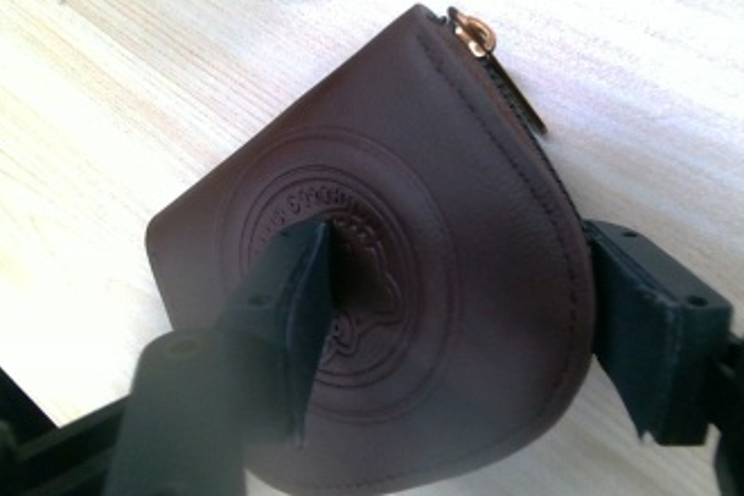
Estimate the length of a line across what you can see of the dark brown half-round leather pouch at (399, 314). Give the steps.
Real size ≈ 9.0 cm
Opposite edges: (290, 109), (480, 465)
Size in the image = √((480 - 290)² + (465 - 109)²) = 404 px
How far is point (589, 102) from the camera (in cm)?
11.2
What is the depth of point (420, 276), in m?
0.10
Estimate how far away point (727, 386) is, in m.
0.07
